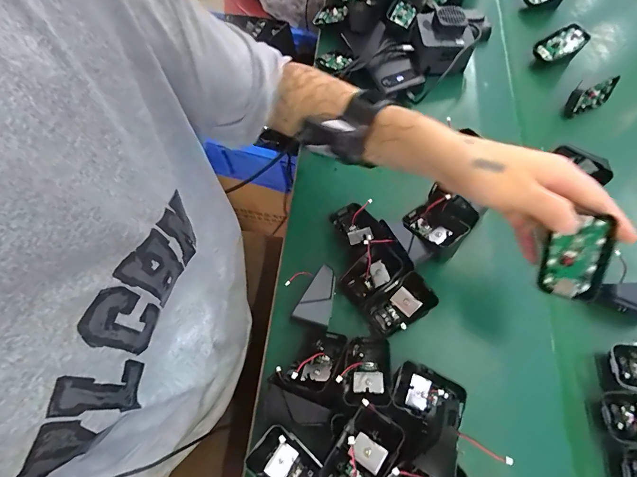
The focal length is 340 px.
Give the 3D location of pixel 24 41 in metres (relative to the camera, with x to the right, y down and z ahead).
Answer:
(-0.147, -0.098, 0.181)

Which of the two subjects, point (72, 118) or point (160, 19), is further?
point (160, 19)

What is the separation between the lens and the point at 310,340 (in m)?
0.360

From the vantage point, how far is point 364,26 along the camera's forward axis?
52.8cm

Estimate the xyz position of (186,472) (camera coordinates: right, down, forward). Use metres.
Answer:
(-0.161, 0.286, 0.415)

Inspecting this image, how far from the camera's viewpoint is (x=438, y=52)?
496 millimetres

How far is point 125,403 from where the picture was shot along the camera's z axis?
0.836 ft

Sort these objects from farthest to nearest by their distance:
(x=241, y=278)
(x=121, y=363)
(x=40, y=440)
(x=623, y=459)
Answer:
(x=241, y=278), (x=623, y=459), (x=121, y=363), (x=40, y=440)

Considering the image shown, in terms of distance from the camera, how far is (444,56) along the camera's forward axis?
50.4 cm

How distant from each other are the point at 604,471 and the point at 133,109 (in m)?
0.495

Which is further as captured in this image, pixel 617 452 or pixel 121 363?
pixel 617 452

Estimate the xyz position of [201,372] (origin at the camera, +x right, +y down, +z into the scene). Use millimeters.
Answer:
(-122, 141, 360)

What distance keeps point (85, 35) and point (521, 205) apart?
0.306 m

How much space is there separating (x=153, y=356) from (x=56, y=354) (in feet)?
0.308

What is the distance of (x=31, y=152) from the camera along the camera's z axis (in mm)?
179

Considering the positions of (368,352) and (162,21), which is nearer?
(162,21)

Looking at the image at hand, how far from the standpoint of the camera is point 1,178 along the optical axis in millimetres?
165

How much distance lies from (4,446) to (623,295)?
50.2 centimetres

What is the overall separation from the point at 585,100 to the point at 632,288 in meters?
0.292

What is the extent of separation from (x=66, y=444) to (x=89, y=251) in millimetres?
121

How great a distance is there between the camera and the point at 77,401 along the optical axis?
0.705 ft

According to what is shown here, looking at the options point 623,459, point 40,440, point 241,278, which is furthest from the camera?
point 241,278

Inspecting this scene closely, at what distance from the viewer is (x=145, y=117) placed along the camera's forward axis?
0.256 metres
